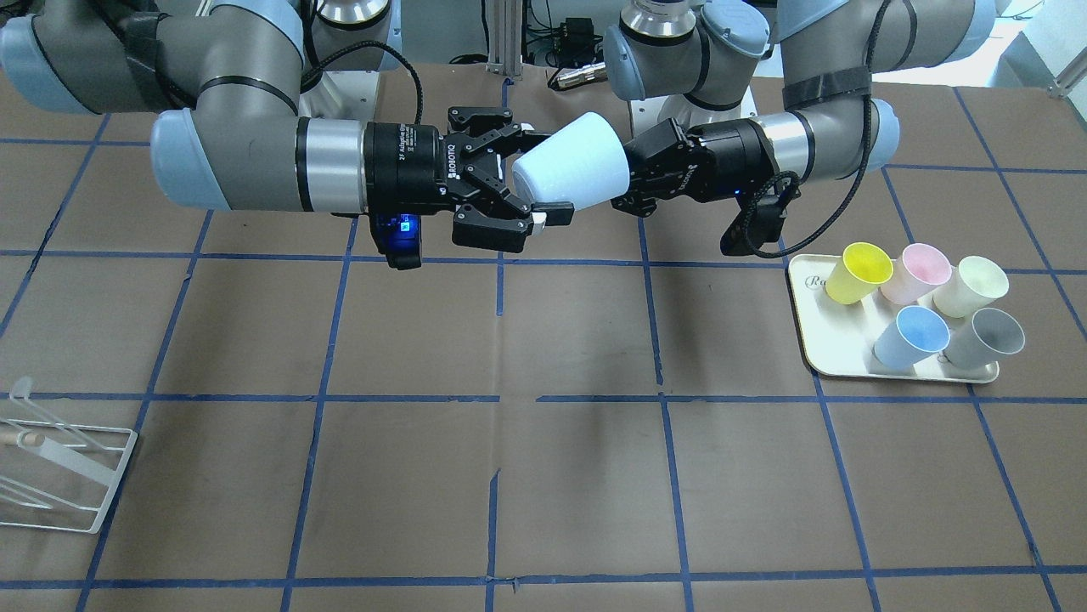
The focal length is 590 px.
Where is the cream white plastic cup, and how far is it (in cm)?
(977, 281), 93.7 cm
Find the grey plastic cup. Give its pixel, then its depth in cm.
(991, 335), 89.0 cm
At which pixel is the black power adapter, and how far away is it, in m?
(577, 44), 2.222 m
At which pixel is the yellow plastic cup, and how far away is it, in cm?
(856, 275), 89.9 cm
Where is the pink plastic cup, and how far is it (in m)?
(920, 268), 0.943 m
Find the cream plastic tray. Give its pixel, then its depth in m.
(837, 340), 0.918 m
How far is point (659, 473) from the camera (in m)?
0.808
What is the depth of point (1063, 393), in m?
0.899
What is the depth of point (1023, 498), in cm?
81.3
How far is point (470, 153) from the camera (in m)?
0.508
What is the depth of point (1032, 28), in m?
2.437
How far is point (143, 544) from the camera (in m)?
0.733
